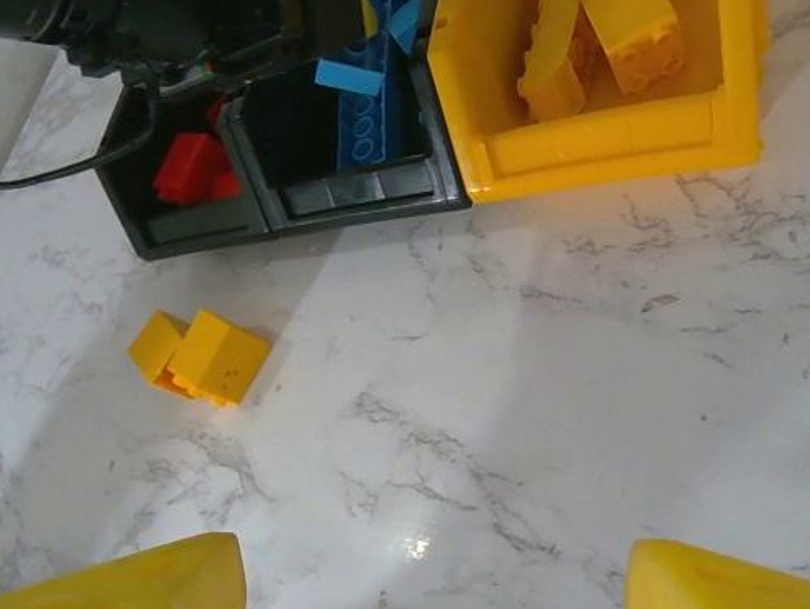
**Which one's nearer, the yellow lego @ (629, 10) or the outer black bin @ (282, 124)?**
yellow lego

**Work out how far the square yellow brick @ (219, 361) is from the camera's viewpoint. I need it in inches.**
13.6

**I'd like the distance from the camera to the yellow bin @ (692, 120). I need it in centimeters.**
24.3

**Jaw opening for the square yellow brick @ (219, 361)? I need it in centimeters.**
4.3

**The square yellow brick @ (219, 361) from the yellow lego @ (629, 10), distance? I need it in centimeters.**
26.1

